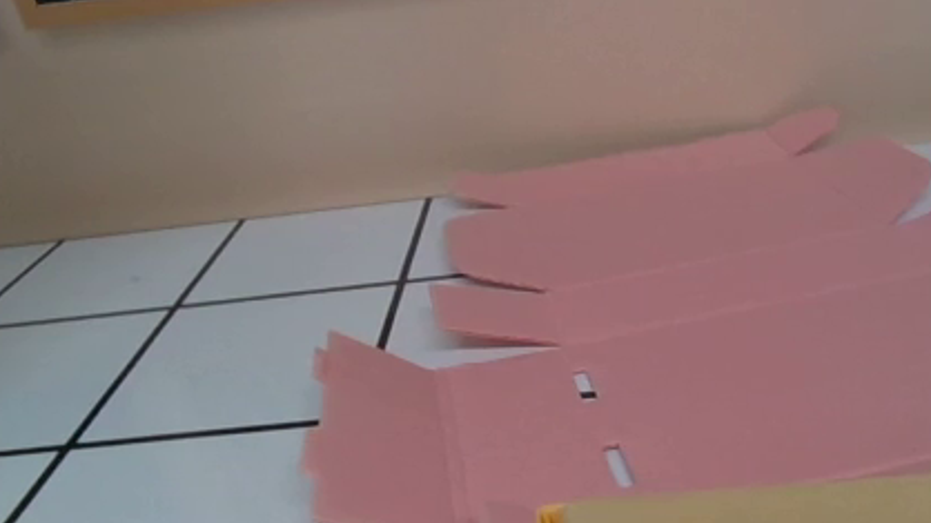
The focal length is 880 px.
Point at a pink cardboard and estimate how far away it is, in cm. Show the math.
Pixel: (807, 130)
Edges: (460, 198), (837, 127)
Size in pixels = √((837 − 460)² + (198 − 127)²) = 384 px
True size ≈ 19.5 cm
Depth = focal length × true size ÷ size in pixels = 880 × 19.5 ÷ 384 = 44.7 cm
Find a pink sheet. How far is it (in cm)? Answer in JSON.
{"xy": [863, 185], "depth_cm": 39.2}
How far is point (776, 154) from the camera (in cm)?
44.7
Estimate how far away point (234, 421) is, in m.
0.29
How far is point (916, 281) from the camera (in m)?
0.32
